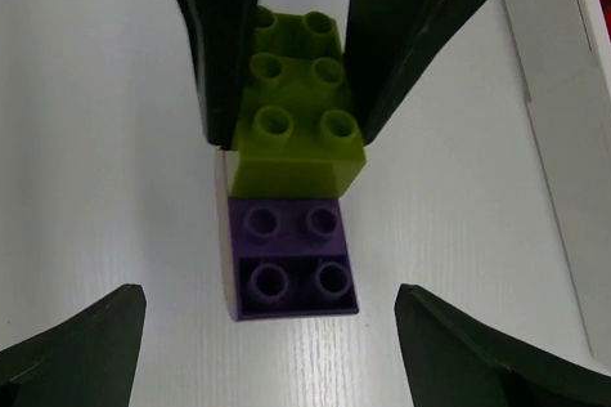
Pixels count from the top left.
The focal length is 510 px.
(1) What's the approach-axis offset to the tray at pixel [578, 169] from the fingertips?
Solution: 0.130 metres
